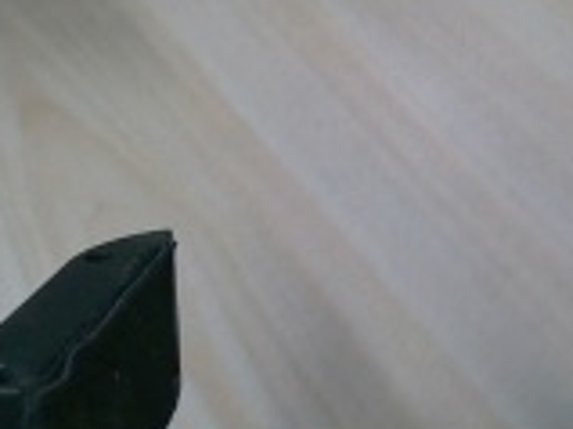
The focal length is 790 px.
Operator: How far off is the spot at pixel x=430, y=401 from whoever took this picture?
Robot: 13.5 centimetres or so.
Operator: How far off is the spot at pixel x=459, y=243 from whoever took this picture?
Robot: 14.9 centimetres or so.
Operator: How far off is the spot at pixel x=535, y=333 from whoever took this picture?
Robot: 13.7 centimetres or so.
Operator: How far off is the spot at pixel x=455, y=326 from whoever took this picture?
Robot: 14.1 centimetres or so.
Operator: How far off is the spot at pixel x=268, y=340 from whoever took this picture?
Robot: 14.8 centimetres or so.
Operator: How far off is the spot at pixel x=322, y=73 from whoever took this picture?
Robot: 17.8 centimetres or so.
